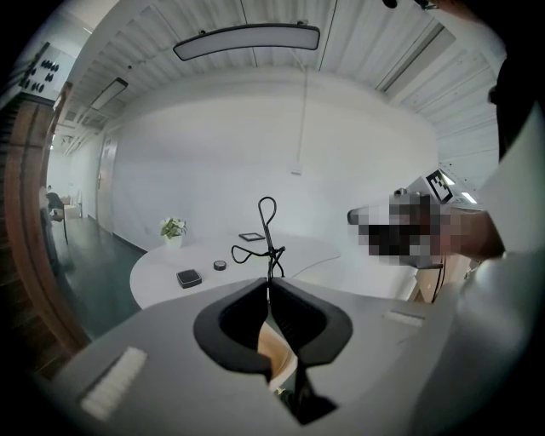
From the viewpoint of this shot, is the spot at pixel column 220, row 106 under 73 centimetres away? (Y/N)
=> N.
Camera-to-spot at pixel column 316, row 151 range?
=> Roughly 107.2 centimetres.
Let me check the distance from the spot at pixel column 346, row 202 to the spot at pixel column 232, row 211.
=> Looks like 108.2 centimetres.
how far is it the spot at pixel column 220, row 106 to the spot at pixel column 316, row 151
=> Approximately 111.6 centimetres.
depth from camera for the spot at pixel column 261, row 244
=> Roughly 79.5 centimetres.
Find the distance between the spot at pixel column 232, row 211 and the camera.
=> Depth: 120.7 centimetres.
